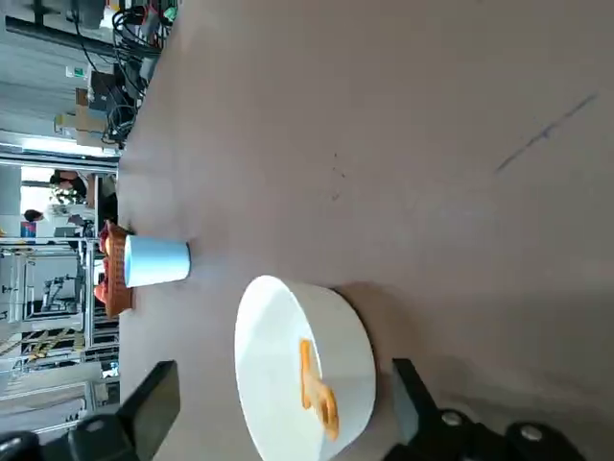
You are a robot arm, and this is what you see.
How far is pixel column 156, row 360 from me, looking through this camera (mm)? ~786 mm
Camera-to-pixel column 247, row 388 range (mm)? ~257 mm
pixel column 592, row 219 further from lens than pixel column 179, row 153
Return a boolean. False
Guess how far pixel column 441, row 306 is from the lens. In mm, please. ~178 mm
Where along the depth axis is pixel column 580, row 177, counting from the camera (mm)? ~128 mm
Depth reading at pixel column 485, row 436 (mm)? ~96 mm
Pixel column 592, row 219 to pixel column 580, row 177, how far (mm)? ~15 mm
